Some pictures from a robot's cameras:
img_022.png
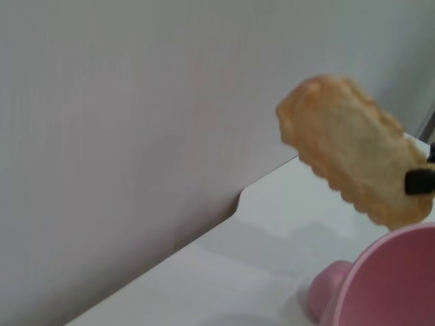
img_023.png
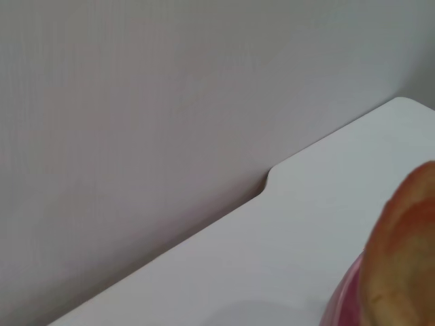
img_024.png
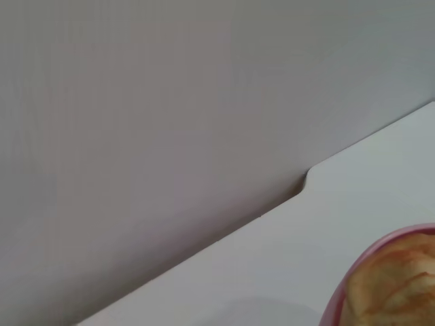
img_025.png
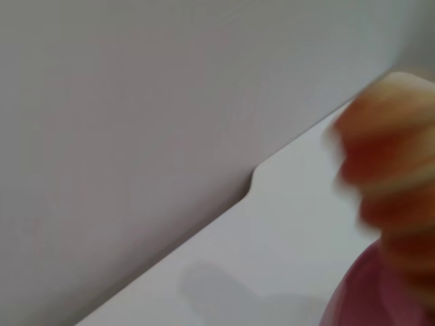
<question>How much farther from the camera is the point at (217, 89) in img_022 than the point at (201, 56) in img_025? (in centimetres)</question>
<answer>5.5 centimeters</answer>
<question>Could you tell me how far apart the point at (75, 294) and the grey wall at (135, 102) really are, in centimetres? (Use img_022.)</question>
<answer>19.5 centimeters</answer>
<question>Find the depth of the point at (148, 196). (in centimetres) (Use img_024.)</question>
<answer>34.3 centimeters</answer>
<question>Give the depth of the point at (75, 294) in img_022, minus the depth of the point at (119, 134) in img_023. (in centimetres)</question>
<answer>7.9 centimeters</answer>
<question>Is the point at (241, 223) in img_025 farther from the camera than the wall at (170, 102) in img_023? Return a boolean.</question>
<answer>true</answer>
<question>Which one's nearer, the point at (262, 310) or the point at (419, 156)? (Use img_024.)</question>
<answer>the point at (262, 310)</answer>
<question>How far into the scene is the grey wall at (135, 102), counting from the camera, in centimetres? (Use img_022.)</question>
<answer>30.8 centimeters</answer>
